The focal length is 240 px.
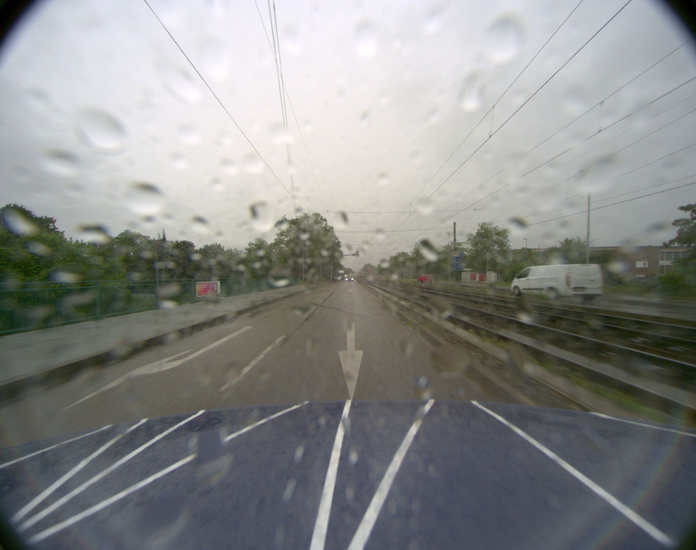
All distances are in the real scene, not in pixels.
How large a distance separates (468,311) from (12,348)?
521 inches

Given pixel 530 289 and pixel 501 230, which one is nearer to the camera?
pixel 530 289

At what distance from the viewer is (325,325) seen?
26.9ft

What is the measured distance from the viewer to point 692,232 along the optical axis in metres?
26.1

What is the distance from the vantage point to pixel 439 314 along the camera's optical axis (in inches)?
356

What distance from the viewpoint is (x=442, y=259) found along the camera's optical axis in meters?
70.3

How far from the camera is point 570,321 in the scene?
8433 millimetres

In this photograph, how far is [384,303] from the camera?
13223mm

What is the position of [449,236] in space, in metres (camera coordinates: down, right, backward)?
(-7.27, 17.56, -42.81)

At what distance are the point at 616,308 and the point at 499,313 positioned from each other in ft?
14.7

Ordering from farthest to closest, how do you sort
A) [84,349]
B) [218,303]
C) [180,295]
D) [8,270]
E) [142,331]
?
[8,270]
[218,303]
[180,295]
[142,331]
[84,349]

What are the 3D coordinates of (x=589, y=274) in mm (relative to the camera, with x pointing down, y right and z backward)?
(-175, 11202, -11417)

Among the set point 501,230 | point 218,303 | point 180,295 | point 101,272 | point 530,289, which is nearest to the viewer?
point 180,295

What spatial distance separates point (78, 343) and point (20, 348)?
38.1 inches

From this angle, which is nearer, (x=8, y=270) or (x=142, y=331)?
(x=142, y=331)

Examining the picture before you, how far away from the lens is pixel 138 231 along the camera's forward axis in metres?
79.0

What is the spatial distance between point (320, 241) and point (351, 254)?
11.4 metres

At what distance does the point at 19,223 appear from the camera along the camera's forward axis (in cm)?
5499

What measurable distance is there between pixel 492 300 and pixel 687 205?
33666 mm

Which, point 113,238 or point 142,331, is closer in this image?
point 142,331

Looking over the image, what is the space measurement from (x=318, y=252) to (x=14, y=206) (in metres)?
67.6

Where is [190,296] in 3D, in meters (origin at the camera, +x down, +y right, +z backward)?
(0.98, -8.35, -12.83)

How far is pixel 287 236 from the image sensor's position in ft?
154
